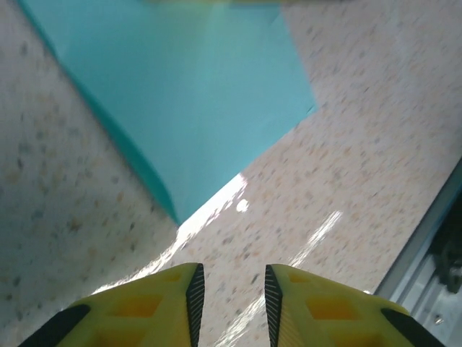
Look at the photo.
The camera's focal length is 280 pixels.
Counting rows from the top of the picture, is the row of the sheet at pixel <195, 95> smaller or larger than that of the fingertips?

smaller

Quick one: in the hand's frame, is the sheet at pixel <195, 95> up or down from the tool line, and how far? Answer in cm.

up: 4.9 cm

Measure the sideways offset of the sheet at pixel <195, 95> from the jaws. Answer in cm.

left: 1.7 cm

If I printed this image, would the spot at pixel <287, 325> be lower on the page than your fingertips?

yes

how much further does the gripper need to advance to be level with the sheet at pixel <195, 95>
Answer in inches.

around 2.0 in

